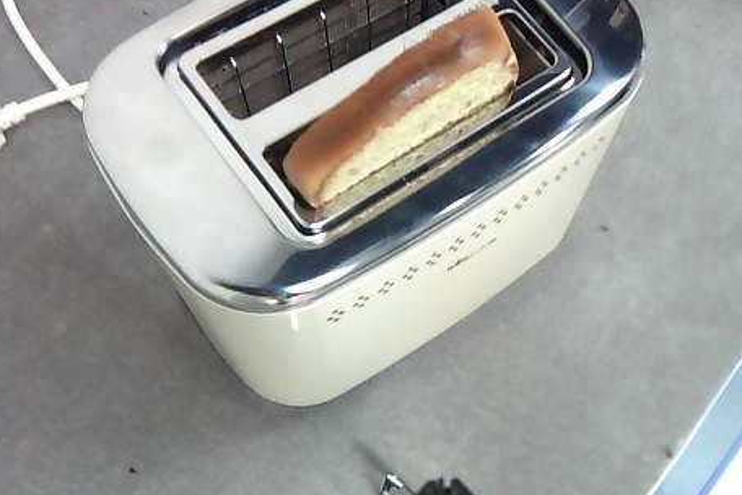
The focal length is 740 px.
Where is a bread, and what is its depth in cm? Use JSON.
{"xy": [451, 80], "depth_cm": 29.4}
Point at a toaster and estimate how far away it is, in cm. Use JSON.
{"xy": [309, 297], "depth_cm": 30.1}
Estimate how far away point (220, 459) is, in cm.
45.3
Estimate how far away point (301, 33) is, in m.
0.359
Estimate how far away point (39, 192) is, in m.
0.500
